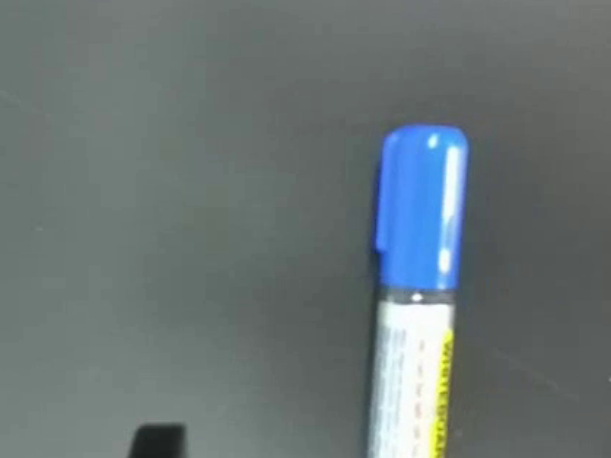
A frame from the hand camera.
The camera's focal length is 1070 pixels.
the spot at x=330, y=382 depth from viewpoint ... 26 cm
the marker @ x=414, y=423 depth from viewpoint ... 24 cm
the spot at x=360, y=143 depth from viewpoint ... 26 cm
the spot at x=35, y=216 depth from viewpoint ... 26 cm
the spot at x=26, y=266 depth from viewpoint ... 26 cm
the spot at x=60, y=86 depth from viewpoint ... 26 cm
